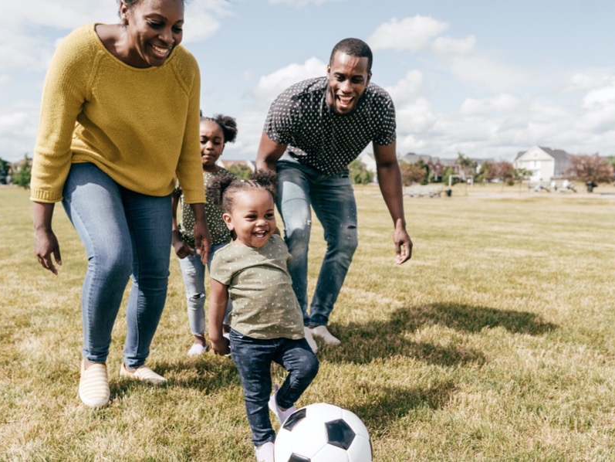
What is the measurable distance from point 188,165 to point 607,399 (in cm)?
314

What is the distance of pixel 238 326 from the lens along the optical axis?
2.69 m

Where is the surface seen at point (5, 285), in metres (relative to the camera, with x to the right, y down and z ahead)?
(-4.14, 0.74, 7.02)

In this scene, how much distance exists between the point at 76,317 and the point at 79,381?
201cm

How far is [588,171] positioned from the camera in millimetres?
68537

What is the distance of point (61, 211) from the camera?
23887 mm

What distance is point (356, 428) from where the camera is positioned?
2.43 metres

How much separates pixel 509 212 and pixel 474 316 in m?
23.9

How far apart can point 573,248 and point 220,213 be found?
1007 cm

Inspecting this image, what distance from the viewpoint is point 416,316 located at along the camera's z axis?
5227 mm

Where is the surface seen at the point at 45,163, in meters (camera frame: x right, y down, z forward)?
(-1.44, -0.37, 2.82)

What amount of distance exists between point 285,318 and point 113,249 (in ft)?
3.52

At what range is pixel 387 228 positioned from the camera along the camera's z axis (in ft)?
54.1

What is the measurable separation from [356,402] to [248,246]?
3.99 ft

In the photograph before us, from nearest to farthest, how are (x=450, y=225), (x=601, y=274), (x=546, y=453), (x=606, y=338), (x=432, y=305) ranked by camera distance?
(x=546, y=453) → (x=606, y=338) → (x=432, y=305) → (x=601, y=274) → (x=450, y=225)

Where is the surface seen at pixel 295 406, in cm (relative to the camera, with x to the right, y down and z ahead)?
(-7, 109, 314)

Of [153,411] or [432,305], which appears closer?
[153,411]

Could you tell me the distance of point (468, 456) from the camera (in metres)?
2.52

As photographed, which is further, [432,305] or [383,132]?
[432,305]

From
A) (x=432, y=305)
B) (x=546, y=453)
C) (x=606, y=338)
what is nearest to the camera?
(x=546, y=453)

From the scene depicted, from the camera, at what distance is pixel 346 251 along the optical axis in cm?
433

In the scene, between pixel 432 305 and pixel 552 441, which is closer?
pixel 552 441

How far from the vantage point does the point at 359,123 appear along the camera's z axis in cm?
398
